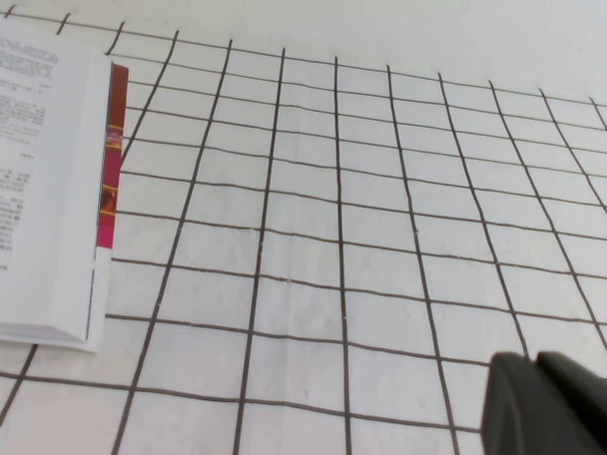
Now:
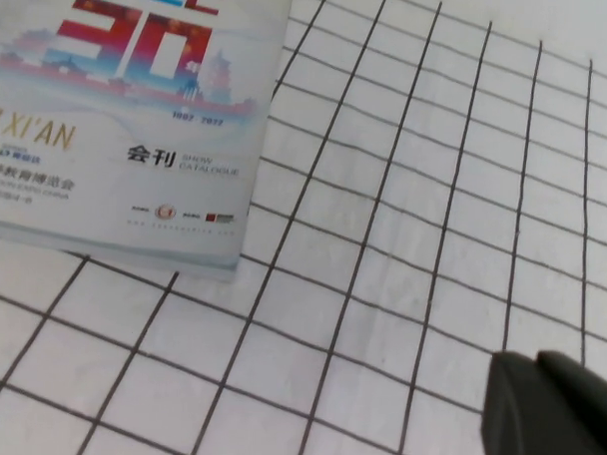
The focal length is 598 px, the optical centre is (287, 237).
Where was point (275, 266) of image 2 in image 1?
[157, 320]
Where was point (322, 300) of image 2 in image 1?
[221, 344]
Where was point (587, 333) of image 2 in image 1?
[517, 313]
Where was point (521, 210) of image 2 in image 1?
[413, 210]
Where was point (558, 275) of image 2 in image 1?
[469, 263]
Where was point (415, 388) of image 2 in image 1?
[351, 416]
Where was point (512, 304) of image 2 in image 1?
[431, 301]
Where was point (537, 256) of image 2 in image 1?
[442, 250]
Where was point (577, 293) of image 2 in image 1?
[494, 276]
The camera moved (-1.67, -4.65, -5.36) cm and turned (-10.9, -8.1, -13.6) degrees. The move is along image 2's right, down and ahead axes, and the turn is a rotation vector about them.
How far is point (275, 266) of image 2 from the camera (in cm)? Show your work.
In image 1: (157, 320)
Lens distortion: small
With the camera's turn undone = (157, 320) rotated by (10.9, 8.1, 13.6) degrees = (241, 184)
Shift in y = 184 − 266 = -82 px
Pixels from centre = 184 − 237 = -53 px
Depth = (focal length × move down − pixels from centre × move ahead) / shift = (598 × (-4.65) − (-53) × (-5.36)) / (-82) = (-2780.7 − 284.08) / (-82) = -3064.78 / (-82) = 37.4 cm
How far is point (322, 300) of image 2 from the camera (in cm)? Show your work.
In image 1: (221, 344)
Lens distortion: small
With the camera's turn undone = (221, 344) rotated by (10.9, 8.1, 13.6) degrees = (296, 221)
Shift in y = 221 − 300 = -79 px
Pixels from centre = 221 − 237 = -16 px
Depth = (focal length × move down − pixels from centre × move ahead) / shift = (598 × (-4.65) − (-16) × (-5.36)) / (-79) = (-2780.7 − 85.76) / (-79) = -2866.46 / (-79) = 36.3 cm
